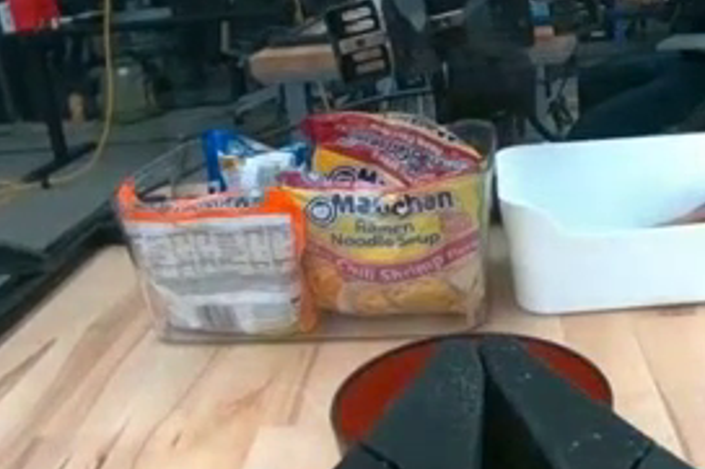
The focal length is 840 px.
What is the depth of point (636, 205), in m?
0.723
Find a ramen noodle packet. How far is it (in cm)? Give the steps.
Pixel: (216, 244)
Edge pixels: (133, 257), (299, 263)
Span in the image = sqrt((299 - 133)**2 + (263 - 257)**2) = 166 px
Real span ~ 11.1 cm
Distance = focal length * real span / span in the image = 840 * 11.1 / 166 = 56.2 cm
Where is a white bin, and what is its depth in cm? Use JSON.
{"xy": [592, 195], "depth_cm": 72.4}
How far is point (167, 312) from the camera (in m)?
0.582
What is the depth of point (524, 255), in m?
0.585
